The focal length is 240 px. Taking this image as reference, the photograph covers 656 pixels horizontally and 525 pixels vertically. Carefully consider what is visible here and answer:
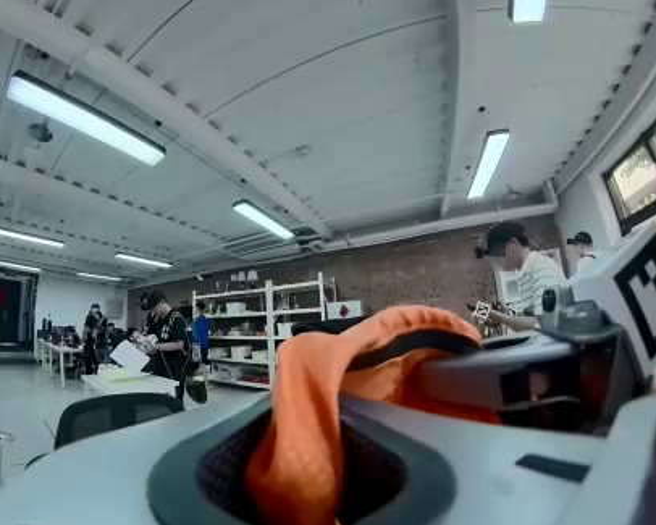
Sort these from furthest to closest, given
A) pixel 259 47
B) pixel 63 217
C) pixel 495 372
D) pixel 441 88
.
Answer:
pixel 63 217
pixel 441 88
pixel 259 47
pixel 495 372

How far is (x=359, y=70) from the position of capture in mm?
1494

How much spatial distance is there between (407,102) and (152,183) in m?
2.814

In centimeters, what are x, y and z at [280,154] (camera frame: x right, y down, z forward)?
(-45.9, -110.6, 232.5)

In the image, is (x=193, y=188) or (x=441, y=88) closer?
(x=441, y=88)

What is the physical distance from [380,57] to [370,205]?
238.0cm

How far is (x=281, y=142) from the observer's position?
2165 mm

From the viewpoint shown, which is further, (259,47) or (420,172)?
(420,172)

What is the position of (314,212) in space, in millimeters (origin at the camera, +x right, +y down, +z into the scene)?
(-202, -773, 3714)

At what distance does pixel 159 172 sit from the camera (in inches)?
86.22

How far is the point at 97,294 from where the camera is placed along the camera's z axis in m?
4.001

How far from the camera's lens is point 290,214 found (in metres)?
3.642

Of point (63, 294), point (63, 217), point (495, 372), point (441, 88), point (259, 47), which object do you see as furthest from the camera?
point (63, 294)

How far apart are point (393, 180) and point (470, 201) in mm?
1415

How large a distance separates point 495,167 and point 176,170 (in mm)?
3268

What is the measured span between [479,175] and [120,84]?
3109mm

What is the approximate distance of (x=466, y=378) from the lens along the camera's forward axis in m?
0.139

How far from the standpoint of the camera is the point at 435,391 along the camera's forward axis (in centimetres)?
15.2

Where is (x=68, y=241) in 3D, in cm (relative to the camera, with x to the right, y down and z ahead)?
(-479.9, -44.1, 303.1)

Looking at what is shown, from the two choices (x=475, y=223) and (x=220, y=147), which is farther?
(x=475, y=223)

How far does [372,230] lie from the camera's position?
4257 millimetres

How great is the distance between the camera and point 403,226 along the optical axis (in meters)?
3.997

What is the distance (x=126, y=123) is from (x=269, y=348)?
3614 mm
